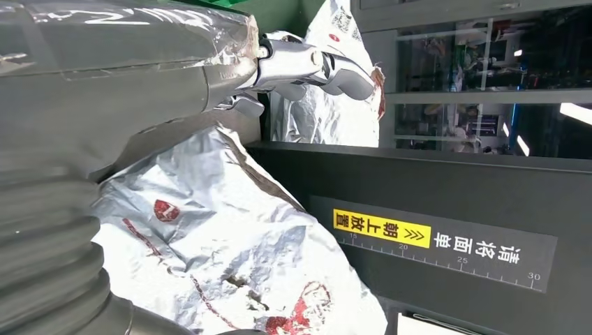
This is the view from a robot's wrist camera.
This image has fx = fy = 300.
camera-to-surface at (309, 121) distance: 0.381 meters.
